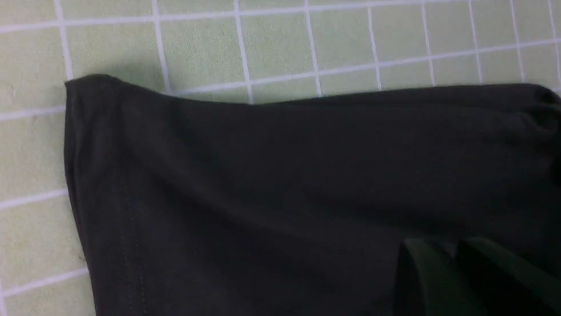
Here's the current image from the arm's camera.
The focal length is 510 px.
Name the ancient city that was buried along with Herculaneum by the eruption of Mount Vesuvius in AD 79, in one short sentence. The city was Pompeii.
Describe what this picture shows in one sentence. A piece of dark fabric lies on a pale surface marked with a grid of light lines, with dark gripper parts visible at the lower right.
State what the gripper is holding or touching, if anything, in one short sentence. The gripper is over the dark fabric, but it's not clear whether it is touching or holding it.
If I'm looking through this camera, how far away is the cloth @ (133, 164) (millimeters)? It's about 248 mm away.
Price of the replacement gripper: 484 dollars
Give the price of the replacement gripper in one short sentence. The replacement gripper costs 484 dollars.
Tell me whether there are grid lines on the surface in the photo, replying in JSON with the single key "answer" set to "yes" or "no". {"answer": "yes"}
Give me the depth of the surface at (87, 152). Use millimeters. Somewhere near 239 mm.
